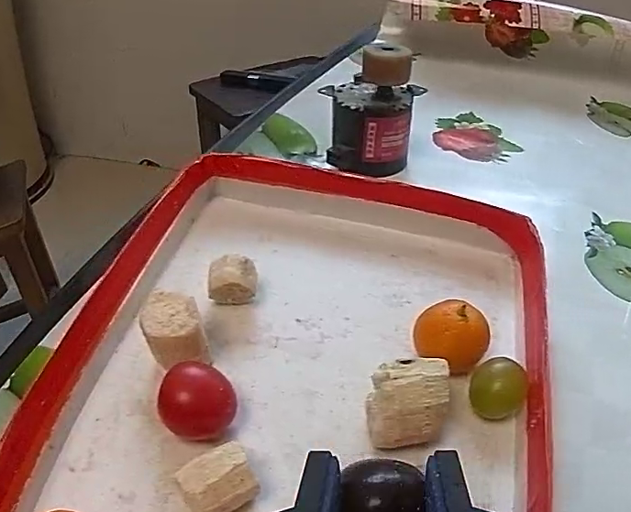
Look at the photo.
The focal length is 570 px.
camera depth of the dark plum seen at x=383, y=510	11.2 cm
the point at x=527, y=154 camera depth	43.5 cm
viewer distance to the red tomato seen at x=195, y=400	21.2 cm
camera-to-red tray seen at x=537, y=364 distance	23.4 cm
